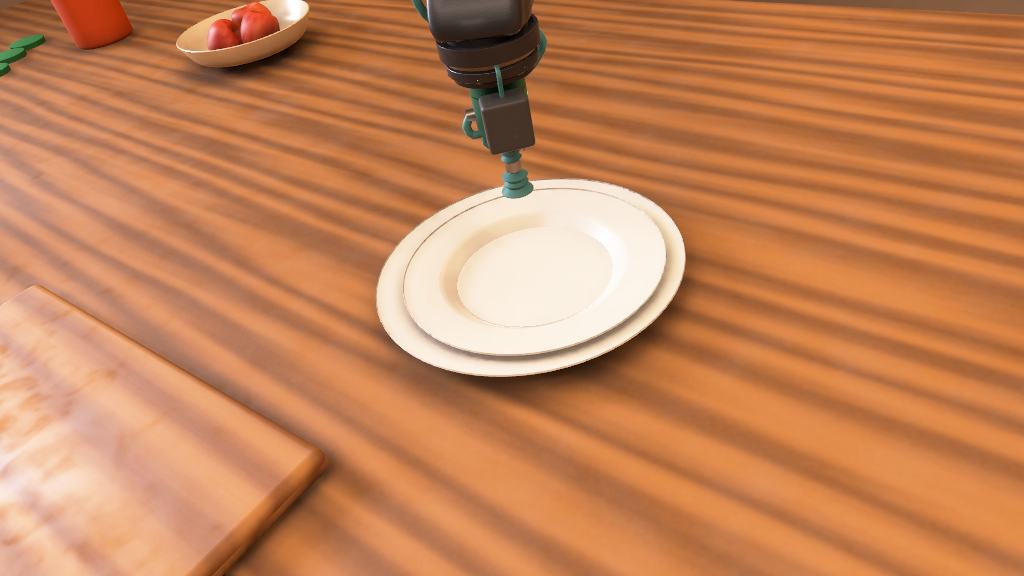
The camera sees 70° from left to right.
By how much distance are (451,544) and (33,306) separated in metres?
0.506

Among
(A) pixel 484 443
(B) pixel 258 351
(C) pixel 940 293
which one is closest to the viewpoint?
(A) pixel 484 443

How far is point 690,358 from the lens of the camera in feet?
1.714

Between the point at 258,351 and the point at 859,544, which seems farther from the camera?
the point at 258,351

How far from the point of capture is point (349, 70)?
1.082m

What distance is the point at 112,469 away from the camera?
1.669 feet

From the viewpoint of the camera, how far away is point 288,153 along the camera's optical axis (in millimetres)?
899

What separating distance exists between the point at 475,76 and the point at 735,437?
11.28 inches

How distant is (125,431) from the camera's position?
0.536m

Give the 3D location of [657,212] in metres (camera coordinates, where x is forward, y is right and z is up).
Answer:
(0.633, 0.127, 0.066)

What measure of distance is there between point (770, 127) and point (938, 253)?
0.241 metres

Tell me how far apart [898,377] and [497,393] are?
270mm

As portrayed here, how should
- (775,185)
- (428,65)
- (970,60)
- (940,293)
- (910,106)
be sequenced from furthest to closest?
(428,65) > (970,60) > (910,106) > (775,185) > (940,293)

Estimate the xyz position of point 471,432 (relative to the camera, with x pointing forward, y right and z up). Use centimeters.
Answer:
(50.5, -2.8, -10.0)

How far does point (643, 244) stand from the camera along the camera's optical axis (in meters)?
0.599

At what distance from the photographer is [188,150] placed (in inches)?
37.78

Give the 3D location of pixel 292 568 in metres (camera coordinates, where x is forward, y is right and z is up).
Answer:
(0.447, -0.135, -0.172)

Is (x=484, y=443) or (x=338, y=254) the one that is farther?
(x=338, y=254)

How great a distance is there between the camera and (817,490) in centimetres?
42.5

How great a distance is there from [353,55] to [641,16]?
0.441 meters

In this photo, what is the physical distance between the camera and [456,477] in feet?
1.568

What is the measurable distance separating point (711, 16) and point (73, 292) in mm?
853

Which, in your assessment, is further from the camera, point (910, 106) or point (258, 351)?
point (910, 106)
